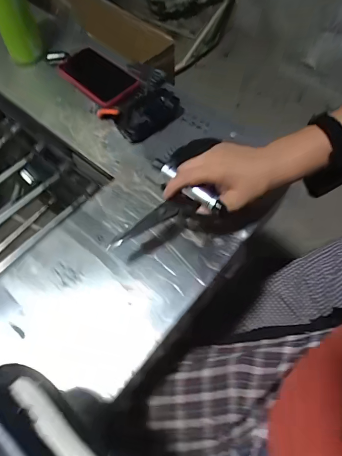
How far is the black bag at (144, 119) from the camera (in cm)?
57.1
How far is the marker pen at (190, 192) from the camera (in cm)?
44.2
